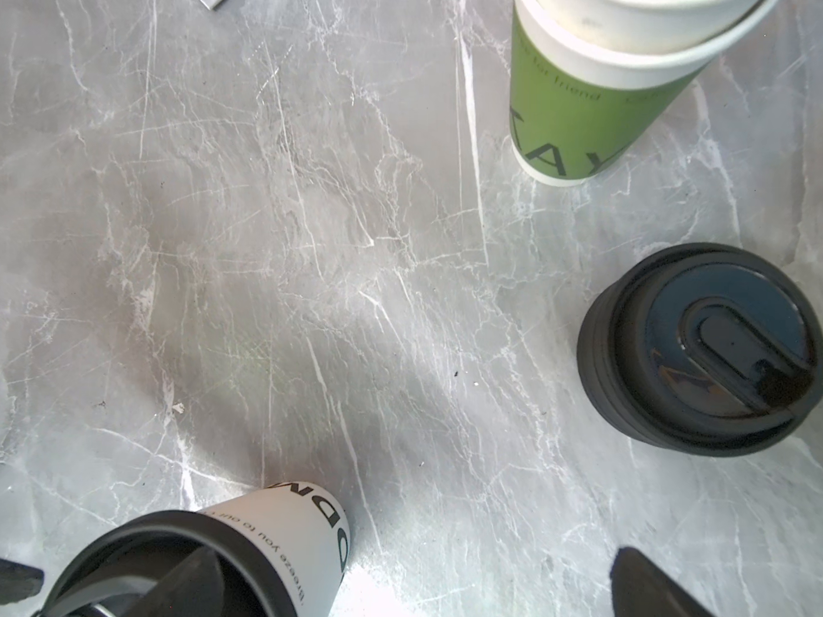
Operator question: how far should I jog the arm left/right and up/down to center on the black sip lid at pixel [700, 346], in metres?
0.12 m right, then 0.01 m up
What advance is still needed to bring the fingertips level with the black sip lid at pixel [700, 346], in metres?
0.08 m
